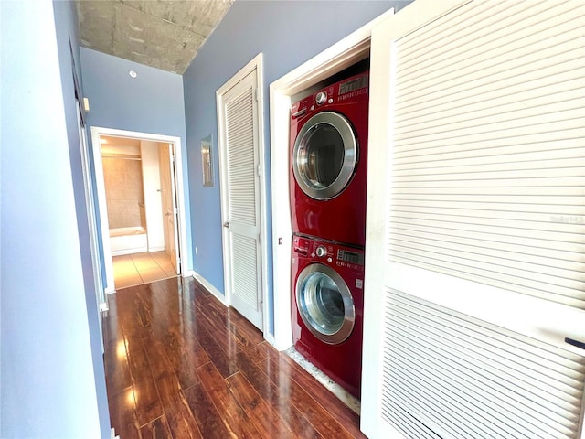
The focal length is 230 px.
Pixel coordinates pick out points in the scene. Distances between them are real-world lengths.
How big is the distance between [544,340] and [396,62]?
1029mm

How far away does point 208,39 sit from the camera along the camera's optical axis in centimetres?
244

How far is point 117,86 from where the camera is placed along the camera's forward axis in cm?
281

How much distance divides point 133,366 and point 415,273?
2.03 metres

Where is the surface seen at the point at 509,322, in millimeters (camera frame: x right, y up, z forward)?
(650, -308, 692)

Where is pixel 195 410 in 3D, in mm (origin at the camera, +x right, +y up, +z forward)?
(-567, -1111, 1349)

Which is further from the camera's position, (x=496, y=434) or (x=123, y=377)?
(x=123, y=377)

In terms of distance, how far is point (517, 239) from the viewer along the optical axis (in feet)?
2.22

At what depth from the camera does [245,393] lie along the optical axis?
4.77 feet

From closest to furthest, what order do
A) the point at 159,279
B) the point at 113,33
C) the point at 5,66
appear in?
the point at 5,66 < the point at 113,33 < the point at 159,279

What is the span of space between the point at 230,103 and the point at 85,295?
78.9 inches

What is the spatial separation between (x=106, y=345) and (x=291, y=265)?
67.8 inches

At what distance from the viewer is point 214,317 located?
7.68 ft

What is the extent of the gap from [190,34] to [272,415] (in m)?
3.33

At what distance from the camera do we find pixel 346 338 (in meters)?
1.36

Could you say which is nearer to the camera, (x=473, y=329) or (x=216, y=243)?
(x=473, y=329)

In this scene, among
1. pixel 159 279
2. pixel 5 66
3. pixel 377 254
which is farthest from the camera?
pixel 159 279

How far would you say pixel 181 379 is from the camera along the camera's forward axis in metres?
1.57

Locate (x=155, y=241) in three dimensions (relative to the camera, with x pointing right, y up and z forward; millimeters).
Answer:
(-2849, -467, 4824)

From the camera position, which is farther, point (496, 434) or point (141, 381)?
point (141, 381)

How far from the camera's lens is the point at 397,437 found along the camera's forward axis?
1.04 meters

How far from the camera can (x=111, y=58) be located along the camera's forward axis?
273cm

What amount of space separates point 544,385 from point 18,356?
4.31 feet
